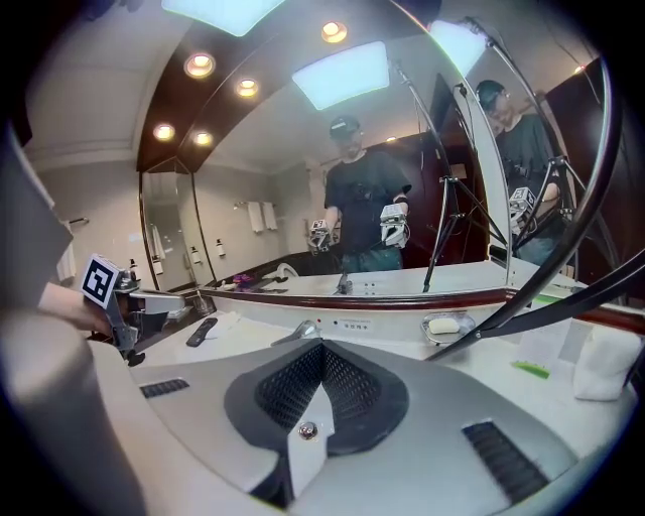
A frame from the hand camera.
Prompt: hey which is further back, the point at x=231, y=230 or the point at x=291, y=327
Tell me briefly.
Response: The point at x=231, y=230 is more distant.

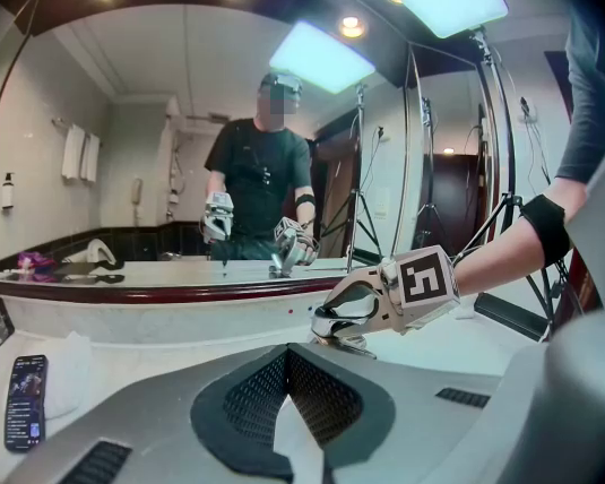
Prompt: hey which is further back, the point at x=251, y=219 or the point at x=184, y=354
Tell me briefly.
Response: The point at x=251, y=219 is more distant.

